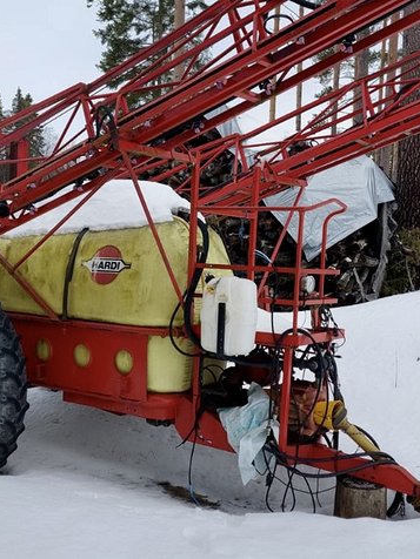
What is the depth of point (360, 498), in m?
3.416
